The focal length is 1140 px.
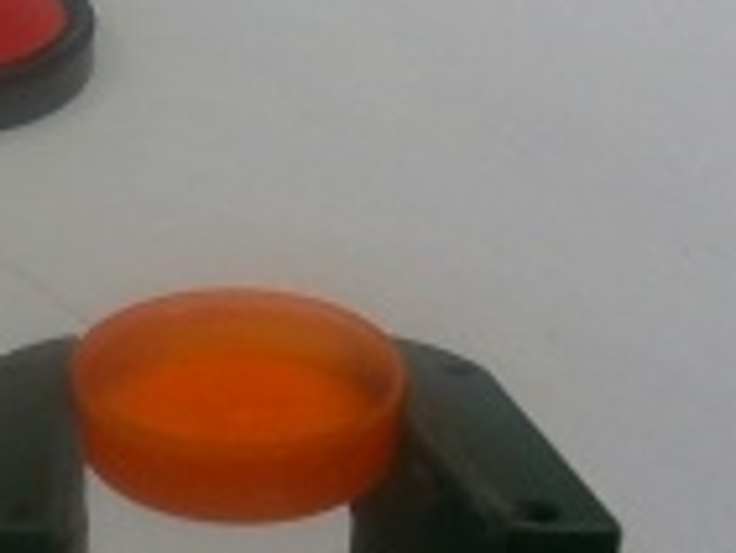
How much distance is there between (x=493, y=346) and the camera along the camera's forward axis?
219 mm

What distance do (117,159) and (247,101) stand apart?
40 mm

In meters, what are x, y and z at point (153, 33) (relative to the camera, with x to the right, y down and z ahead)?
(-0.055, -0.062, 0.293)

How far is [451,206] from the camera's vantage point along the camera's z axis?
0.253 metres

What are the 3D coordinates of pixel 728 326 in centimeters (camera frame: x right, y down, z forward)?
(6.6, 1.0, 23.4)

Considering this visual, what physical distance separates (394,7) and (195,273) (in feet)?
0.422

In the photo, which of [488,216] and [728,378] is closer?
[728,378]

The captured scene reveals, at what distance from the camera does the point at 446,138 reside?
27.3 centimetres

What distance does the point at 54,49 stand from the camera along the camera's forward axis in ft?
0.837

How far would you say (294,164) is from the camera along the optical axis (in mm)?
256

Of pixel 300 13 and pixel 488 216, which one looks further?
pixel 300 13

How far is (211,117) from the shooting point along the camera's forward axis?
0.873ft

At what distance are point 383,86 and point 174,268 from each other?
0.089 meters

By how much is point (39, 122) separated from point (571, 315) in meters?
0.123

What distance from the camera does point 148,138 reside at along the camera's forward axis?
0.256 metres

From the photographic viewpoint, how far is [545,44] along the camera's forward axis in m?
0.315

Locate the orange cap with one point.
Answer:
(237, 399)
